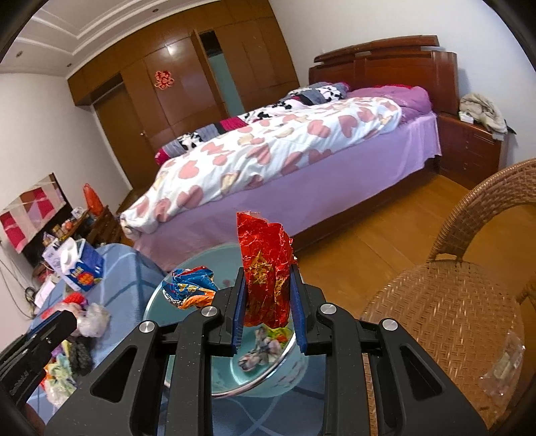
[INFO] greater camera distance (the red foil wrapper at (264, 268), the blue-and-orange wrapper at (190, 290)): blue-and-orange wrapper
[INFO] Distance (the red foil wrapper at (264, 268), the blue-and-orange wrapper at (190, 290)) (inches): 3.1
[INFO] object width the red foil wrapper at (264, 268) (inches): 1.0
